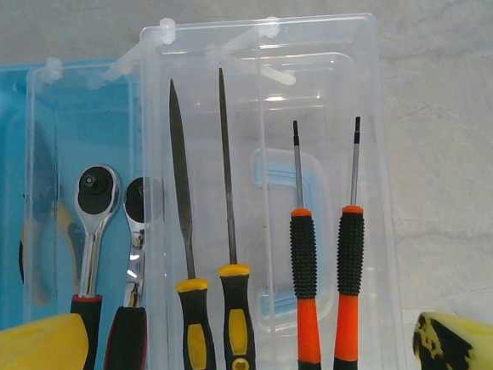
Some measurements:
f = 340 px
1. If the picture were reflected across its vertical centre line, is the chrome ratchet wrench at (x=98, y=187) then to the left or right of the black-yellow handle at (x=240, y=348)?
right
2. If the photo were a map with north at the top, would the chrome ratchet wrench at (x=98, y=187) be south of the black-yellow handle at (x=240, y=348)?
no
3. Put a dot at the midpoint of the chrome ratchet wrench at (x=98, y=187) and the black-yellow handle at (x=240, y=348): is the chrome ratchet wrench at (x=98, y=187) to the dot's left or right?
left
